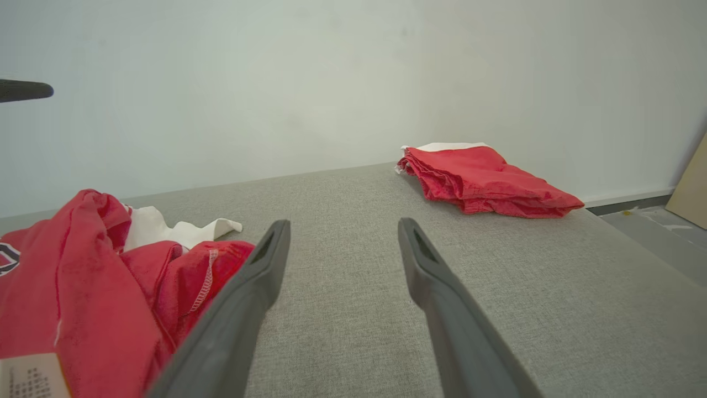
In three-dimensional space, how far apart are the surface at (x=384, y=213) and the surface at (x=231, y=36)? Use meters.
Estimated: 0.461 m.
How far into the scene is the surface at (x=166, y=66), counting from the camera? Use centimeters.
50.2 cm or so.
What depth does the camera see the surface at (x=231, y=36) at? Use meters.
0.494 m from the camera.
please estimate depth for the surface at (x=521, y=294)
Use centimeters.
That's 21.3 cm.
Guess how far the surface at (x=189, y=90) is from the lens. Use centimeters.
About 52.7 cm.
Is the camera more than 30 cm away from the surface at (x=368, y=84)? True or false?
True
